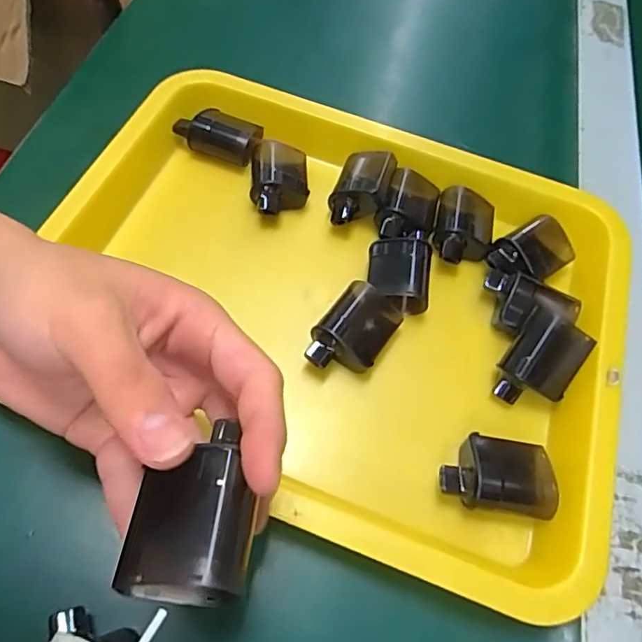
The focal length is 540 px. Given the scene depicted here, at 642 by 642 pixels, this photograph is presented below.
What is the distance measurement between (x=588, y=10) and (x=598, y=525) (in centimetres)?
49.2

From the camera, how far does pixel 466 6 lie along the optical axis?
0.52 m

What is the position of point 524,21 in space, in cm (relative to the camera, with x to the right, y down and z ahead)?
(19.7, -29.1, 51.6)

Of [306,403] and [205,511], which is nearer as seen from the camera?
[205,511]

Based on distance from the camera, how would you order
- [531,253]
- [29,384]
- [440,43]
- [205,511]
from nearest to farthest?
[205,511], [29,384], [531,253], [440,43]

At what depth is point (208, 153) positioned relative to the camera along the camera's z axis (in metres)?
0.37

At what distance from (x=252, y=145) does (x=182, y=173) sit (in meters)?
0.05

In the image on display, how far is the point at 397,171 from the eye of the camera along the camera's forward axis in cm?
36.8

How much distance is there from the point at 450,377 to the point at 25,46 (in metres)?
0.40

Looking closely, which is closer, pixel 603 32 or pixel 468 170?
pixel 468 170

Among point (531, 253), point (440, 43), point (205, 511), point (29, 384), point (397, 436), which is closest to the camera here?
point (205, 511)

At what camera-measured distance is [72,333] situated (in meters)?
0.17

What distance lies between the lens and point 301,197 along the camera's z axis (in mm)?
357

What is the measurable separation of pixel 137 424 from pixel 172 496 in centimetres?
3.6

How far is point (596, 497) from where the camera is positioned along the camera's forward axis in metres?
0.28

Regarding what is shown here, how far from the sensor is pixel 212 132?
0.36 m

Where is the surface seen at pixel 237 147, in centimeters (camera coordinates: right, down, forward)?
(-5.7, -11.9, 36.4)

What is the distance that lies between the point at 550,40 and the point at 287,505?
1.584ft

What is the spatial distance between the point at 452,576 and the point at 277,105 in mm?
308

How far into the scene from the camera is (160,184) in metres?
0.37

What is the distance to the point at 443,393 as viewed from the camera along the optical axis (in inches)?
12.31

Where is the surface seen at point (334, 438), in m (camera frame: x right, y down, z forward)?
(0.007, 0.063, 0.294)

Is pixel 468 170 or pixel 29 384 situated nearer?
pixel 29 384
